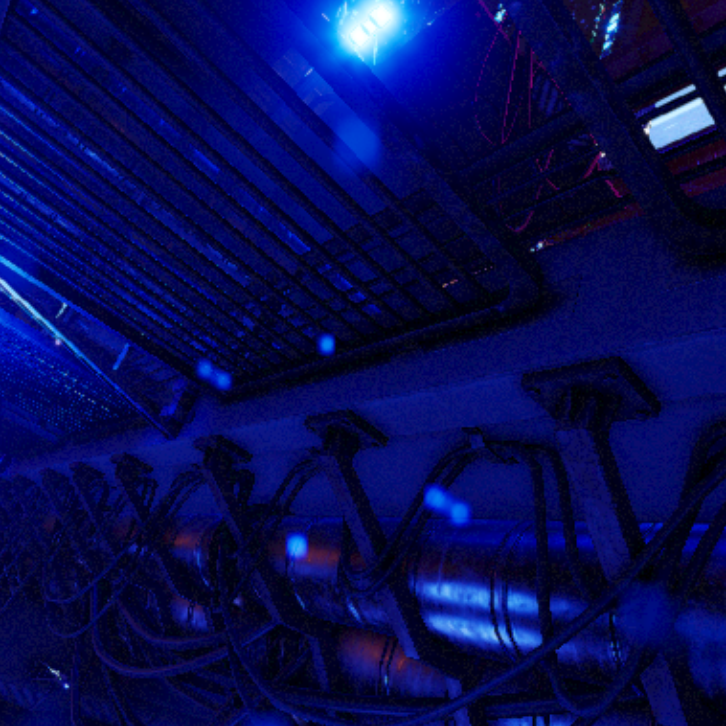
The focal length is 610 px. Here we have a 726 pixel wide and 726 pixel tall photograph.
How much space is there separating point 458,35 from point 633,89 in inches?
239

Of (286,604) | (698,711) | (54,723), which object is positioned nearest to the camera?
(698,711)

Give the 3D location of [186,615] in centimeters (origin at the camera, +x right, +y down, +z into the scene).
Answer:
(-228, 327, 740)

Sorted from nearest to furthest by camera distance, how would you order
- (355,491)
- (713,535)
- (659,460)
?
(713,535) → (659,460) → (355,491)

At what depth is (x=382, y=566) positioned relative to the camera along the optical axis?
3.53 metres

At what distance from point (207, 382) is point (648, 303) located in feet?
10.5

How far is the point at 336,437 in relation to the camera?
3.52 m

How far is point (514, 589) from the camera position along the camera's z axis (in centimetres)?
325

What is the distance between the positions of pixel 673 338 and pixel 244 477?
12.4ft

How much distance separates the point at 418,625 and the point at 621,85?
319 centimetres

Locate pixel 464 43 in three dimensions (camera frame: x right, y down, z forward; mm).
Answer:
(1326, -4281, 9065)

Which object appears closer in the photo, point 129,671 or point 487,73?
point 129,671

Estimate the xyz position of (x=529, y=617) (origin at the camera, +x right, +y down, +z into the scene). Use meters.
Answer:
(0.86, 1.35, 3.15)

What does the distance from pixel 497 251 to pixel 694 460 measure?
1134mm

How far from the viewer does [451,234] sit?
12128 millimetres

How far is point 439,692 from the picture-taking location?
4.33 metres

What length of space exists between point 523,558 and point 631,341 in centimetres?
153

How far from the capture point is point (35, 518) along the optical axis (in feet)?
31.4

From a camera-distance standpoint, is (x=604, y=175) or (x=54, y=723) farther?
(x=54, y=723)

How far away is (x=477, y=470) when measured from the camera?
3.74m

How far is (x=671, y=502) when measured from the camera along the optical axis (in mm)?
3306

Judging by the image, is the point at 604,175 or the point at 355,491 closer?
the point at 604,175

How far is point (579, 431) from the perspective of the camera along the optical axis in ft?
7.77
